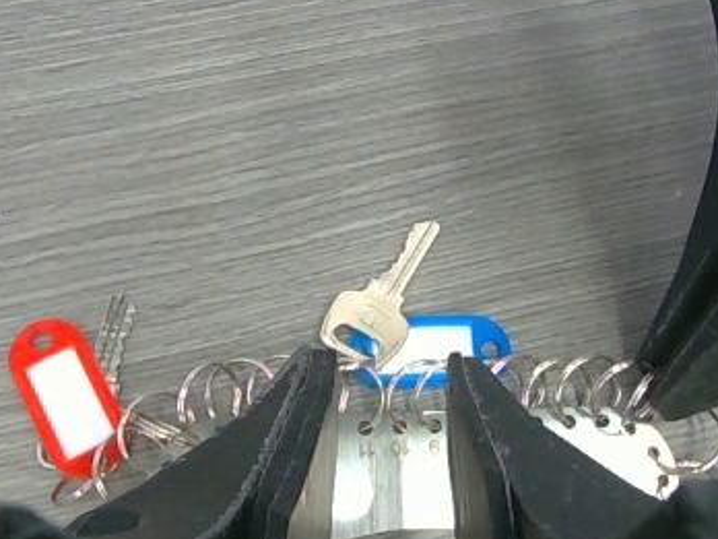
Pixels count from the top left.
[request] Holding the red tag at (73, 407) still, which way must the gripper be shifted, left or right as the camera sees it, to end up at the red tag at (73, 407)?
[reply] Left
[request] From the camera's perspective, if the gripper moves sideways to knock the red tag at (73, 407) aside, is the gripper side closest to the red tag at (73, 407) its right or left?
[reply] Left
